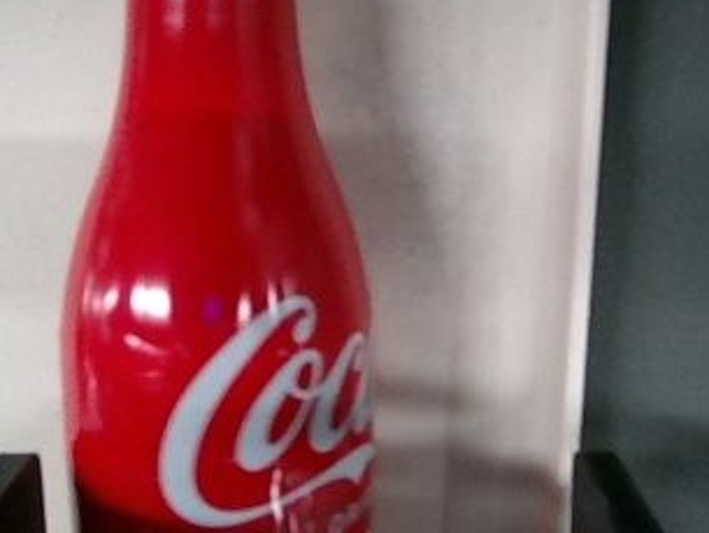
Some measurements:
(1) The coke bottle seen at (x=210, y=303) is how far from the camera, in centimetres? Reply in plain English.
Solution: From the viewpoint of this photo, the coke bottle seen at (x=210, y=303) is 13.0 cm away.
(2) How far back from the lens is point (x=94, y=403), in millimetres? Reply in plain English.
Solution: Relative to the camera, point (x=94, y=403) sits at a depth of 137 mm.
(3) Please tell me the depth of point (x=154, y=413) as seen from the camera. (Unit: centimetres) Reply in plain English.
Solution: From the lens, point (x=154, y=413) is about 13.2 cm away.
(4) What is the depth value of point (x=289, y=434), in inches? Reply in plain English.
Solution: Point (x=289, y=434) lies at roughly 5.4 in from the camera.
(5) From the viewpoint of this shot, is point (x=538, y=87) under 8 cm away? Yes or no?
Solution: no
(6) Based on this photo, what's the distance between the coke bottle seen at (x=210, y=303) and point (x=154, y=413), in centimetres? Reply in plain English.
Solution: The estimated distance from point (x=154, y=413) to the coke bottle seen at (x=210, y=303) is 1.8 cm.
